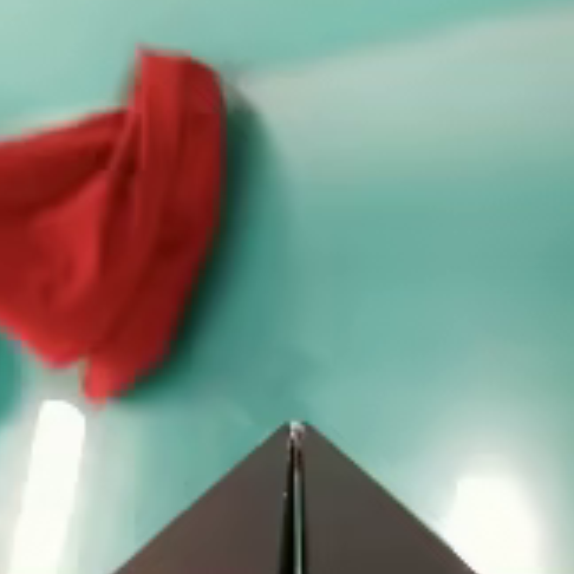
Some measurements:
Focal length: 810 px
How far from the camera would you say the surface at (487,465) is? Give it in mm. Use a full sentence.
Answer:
From the viewpoint of this photo, the surface at (487,465) is 521 mm away.
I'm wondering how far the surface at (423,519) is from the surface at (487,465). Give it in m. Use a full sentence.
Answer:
Measured point to point, the surface at (487,465) and the surface at (423,519) are 0.055 m apart.
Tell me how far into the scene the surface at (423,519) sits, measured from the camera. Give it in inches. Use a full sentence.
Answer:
The estimated depth of the surface at (423,519) from the camera is 21.0 in.
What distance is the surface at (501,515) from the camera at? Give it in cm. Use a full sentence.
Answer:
The surface at (501,515) is at a depth of 50.7 cm.
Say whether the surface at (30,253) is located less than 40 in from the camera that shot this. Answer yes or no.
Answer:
yes
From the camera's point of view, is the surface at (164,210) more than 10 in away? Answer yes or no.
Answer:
yes
